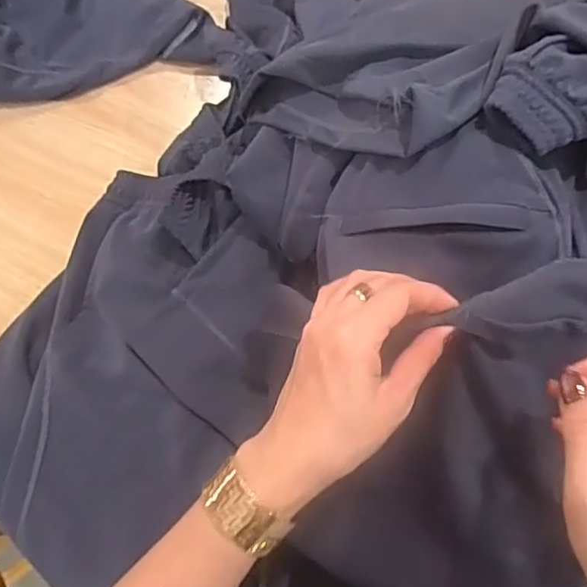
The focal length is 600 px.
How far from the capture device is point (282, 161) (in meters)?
0.484

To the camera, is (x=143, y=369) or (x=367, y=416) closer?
(x=367, y=416)

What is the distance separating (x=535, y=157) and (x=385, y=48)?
0.508 ft

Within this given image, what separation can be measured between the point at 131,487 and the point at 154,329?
130mm

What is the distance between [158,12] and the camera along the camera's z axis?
722 mm

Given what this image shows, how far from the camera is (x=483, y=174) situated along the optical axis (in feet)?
1.303

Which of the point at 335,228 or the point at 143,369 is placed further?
the point at 143,369

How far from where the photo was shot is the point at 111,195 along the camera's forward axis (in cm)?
59.5

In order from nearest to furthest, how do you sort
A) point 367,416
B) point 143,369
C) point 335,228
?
point 367,416, point 335,228, point 143,369

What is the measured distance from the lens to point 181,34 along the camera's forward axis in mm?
712

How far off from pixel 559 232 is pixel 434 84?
0.438 ft

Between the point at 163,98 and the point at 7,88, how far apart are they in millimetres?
174

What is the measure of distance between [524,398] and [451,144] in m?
0.177

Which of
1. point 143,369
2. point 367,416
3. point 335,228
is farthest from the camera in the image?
point 143,369

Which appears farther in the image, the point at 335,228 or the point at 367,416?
the point at 335,228

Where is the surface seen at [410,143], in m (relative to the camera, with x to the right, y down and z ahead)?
(0.082, -0.102, 0.402)

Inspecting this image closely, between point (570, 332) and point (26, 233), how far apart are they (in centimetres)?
52.8

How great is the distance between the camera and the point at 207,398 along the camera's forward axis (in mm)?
502

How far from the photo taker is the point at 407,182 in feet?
1.359

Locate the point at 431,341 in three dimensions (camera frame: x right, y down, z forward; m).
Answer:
(0.077, 0.026, 0.322)

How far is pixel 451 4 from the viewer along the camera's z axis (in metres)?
0.503

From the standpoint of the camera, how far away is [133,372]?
52.0 cm

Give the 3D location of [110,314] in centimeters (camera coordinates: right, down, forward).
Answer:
(-16.1, 1.9, 55.1)
